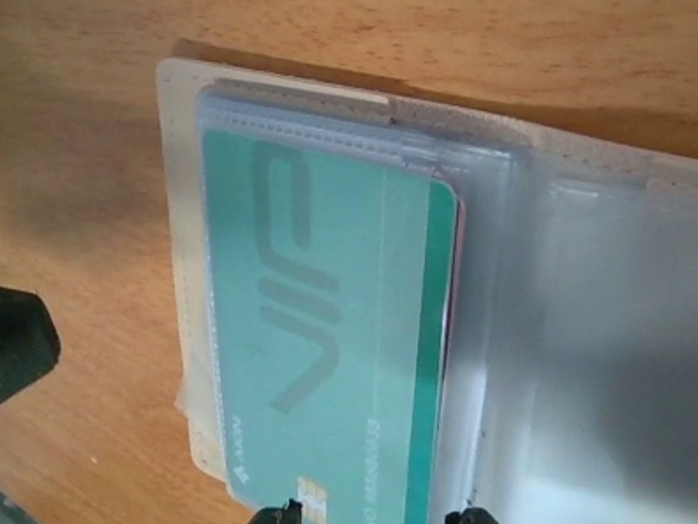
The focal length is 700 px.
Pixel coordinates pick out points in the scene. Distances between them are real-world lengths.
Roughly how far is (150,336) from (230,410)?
48mm

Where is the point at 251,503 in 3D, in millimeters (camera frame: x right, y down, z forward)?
(-23, 57, 161)

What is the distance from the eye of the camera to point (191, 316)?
163mm

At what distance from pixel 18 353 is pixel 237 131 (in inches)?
2.48

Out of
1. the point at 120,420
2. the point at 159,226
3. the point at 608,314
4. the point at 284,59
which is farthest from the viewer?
the point at 120,420

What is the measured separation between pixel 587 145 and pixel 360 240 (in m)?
0.039

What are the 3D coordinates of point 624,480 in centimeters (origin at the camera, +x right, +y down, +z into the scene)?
(4.1, 3.2, 9.9)

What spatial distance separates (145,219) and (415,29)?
93 millimetres

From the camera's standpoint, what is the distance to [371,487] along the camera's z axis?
0.130m

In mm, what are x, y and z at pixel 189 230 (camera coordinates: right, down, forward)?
(-36, -7, 157)

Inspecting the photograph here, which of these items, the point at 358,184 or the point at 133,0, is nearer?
the point at 358,184

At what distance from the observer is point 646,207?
0.284 ft

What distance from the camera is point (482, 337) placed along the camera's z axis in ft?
0.350

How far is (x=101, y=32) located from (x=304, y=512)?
0.117 m

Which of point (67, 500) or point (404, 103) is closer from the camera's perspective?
point (404, 103)

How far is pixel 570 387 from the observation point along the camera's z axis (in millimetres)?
101

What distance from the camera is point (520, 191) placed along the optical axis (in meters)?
0.096

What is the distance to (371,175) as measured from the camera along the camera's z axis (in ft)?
0.354

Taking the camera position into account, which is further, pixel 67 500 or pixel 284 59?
pixel 67 500

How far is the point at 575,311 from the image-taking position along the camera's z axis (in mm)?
97

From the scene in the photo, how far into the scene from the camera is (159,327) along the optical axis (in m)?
0.186

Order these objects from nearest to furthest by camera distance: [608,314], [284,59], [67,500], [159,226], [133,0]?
[608,314]
[284,59]
[133,0]
[159,226]
[67,500]

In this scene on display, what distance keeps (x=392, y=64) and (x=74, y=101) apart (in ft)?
0.329
